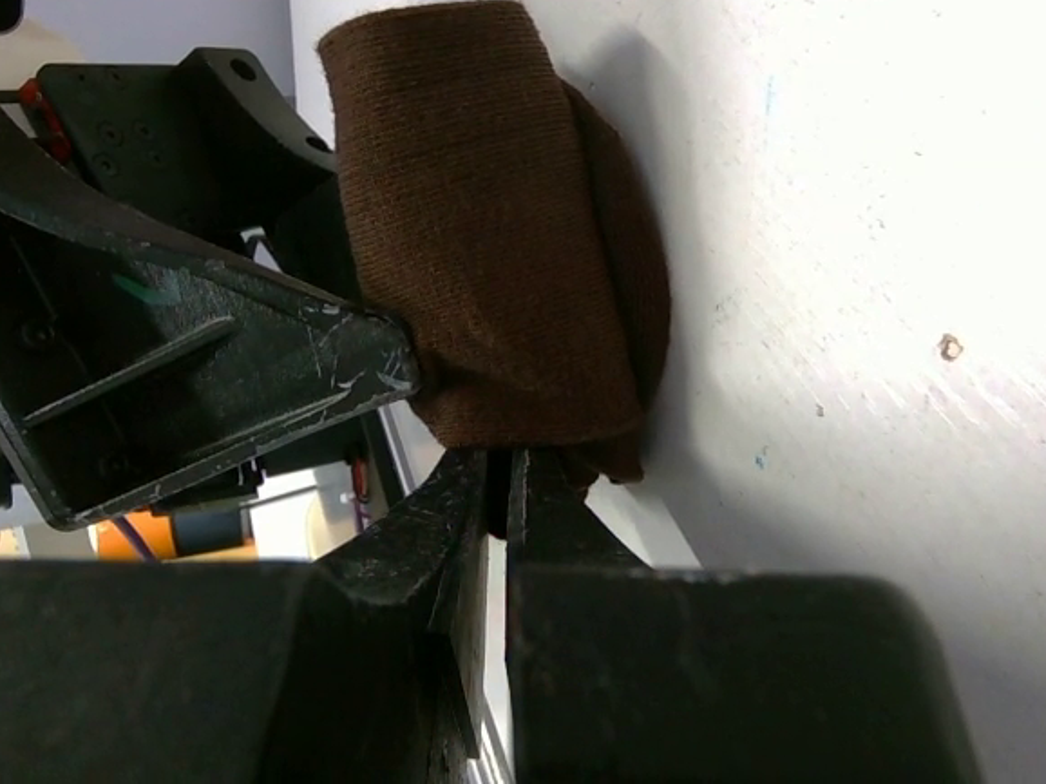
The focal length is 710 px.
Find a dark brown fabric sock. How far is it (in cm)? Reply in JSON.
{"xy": [502, 227], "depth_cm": 11.3}
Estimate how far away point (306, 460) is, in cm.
43.2
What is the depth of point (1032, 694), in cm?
7.6
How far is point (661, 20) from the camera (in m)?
0.11
